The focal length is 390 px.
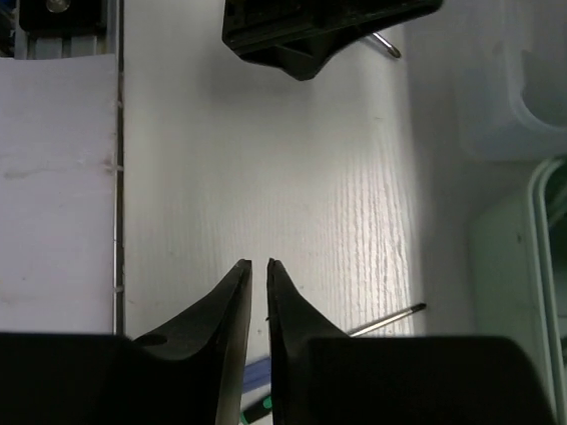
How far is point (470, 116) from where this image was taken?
0.312m

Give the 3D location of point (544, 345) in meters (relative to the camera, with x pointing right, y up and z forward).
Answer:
(0.124, -0.063, 0.184)

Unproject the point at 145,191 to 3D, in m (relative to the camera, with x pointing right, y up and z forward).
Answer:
(-0.108, 0.016, 0.305)

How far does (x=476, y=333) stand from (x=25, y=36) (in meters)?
0.432

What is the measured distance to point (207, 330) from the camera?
0.081 m

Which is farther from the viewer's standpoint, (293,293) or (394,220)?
(394,220)

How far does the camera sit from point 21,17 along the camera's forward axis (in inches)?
12.76

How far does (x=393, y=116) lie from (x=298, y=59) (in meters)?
0.112

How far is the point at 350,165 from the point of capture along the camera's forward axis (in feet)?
1.005

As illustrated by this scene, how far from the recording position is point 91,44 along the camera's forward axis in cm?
32.8

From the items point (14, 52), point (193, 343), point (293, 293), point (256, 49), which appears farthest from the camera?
point (14, 52)

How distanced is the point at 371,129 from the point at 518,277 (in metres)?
0.153

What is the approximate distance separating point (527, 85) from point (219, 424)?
345 mm

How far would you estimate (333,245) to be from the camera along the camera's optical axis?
0.296 m

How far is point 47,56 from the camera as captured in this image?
0.327 metres

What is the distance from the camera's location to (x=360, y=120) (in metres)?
0.312

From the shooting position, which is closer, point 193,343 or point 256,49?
point 193,343

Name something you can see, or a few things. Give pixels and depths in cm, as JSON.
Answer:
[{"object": "translucent lid", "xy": [536, 100], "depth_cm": 31.3}]
